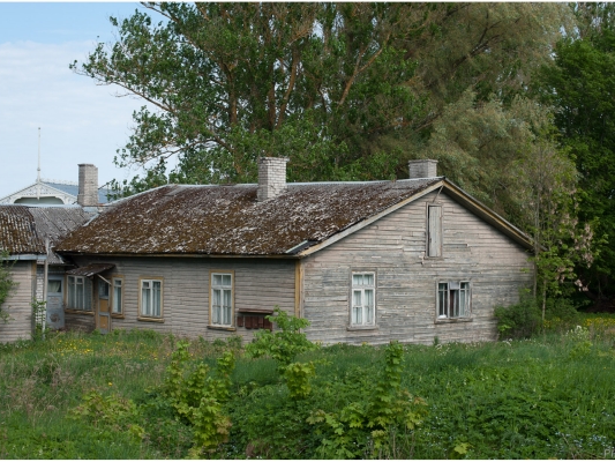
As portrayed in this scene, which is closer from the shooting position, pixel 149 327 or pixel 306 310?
pixel 306 310

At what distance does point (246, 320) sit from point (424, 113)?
66.6 ft

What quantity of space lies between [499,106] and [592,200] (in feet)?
19.1

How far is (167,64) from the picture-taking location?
4015 cm

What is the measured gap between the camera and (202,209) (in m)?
29.2

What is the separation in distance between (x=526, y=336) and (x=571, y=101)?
1584cm

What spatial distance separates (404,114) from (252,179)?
27.7ft

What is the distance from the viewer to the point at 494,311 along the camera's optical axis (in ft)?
93.5

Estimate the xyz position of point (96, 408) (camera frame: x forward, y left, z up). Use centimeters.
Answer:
(1239, 303, -254)

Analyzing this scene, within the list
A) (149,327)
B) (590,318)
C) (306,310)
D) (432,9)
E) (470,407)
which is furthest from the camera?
(432,9)

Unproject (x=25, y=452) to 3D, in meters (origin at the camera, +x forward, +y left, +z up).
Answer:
(10.56, 3.44, -2.70)

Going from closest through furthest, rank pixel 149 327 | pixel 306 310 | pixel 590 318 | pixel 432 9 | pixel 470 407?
pixel 470 407, pixel 306 310, pixel 149 327, pixel 590 318, pixel 432 9

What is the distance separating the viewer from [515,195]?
116 ft

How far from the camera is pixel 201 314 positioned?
25.7m

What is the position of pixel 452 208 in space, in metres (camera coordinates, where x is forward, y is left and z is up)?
(27.01, -4.56, 0.71)

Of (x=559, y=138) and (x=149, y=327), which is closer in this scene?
(x=149, y=327)

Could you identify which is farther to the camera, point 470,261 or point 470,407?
point 470,261

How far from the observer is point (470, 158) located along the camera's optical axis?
3635 centimetres

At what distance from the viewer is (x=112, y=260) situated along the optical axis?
28698mm

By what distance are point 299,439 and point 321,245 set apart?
1162 centimetres

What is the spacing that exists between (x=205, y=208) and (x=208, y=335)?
17.7 feet

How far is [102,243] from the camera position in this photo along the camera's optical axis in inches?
1145

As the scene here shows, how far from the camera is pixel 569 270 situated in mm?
28722
